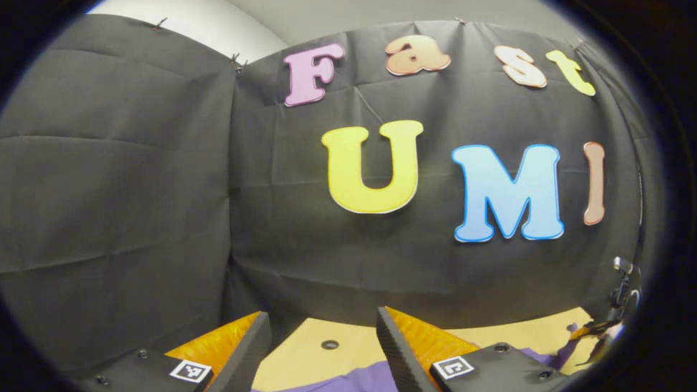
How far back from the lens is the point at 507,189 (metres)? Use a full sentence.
From the look of it, the point at 507,189 is 0.599 m from the camera.
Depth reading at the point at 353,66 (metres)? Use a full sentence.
Relative to the camera, the point at 353,66 sits at a depth of 0.871 m.
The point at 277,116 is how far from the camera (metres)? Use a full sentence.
The point at 277,116 sits 0.975 m from the camera.
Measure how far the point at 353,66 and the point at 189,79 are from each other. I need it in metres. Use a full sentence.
Measured point to point, the point at 353,66 and the point at 189,79 are 0.797 m apart.
